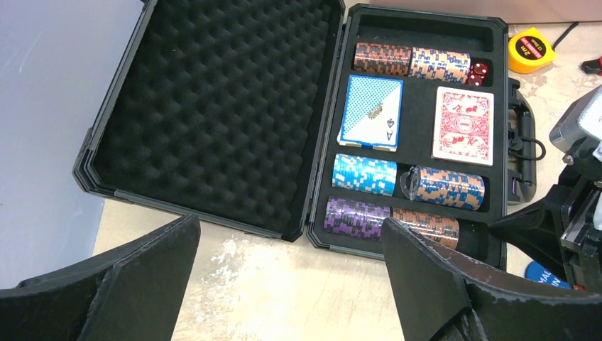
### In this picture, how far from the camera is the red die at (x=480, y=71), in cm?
38.3

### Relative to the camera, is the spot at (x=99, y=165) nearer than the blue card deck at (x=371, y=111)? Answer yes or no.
yes

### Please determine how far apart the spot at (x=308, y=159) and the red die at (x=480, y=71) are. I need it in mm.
246

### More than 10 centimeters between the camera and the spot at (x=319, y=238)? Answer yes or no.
yes

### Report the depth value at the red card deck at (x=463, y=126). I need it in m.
0.350

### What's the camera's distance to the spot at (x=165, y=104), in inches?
11.1

